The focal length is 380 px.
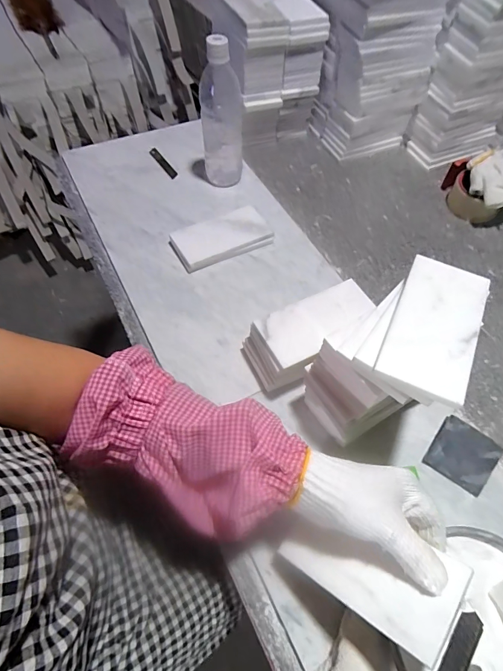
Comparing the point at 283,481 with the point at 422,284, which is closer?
the point at 283,481

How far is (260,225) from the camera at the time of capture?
2.112 ft

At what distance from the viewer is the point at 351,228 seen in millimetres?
683

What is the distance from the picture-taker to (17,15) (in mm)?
1768

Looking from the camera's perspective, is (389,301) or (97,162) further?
(97,162)

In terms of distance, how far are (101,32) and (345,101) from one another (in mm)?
1416

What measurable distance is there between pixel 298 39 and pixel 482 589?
838mm

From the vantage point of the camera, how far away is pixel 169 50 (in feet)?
4.96

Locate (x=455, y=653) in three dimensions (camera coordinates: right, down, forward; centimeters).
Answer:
(14.3, 22.3, 24.2)

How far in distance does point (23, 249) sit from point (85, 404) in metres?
1.91

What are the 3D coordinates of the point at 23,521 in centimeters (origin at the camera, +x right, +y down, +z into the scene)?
(-12.1, 10.1, 20.0)

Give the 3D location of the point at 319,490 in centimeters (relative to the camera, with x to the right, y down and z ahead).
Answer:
(5.5, 12.4, 28.8)

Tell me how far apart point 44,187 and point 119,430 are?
1.60 m

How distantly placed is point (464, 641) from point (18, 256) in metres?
2.12

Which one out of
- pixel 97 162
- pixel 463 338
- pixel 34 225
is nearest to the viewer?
pixel 463 338

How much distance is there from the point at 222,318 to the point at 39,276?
1.58 m

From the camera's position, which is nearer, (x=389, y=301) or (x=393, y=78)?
(x=389, y=301)

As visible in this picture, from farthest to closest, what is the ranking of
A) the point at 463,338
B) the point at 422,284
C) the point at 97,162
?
1. the point at 97,162
2. the point at 422,284
3. the point at 463,338

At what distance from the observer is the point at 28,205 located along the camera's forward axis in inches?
64.19

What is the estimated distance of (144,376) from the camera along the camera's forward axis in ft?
1.06

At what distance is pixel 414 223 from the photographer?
0.68 m

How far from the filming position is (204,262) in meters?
0.61

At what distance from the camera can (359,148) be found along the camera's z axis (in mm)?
805
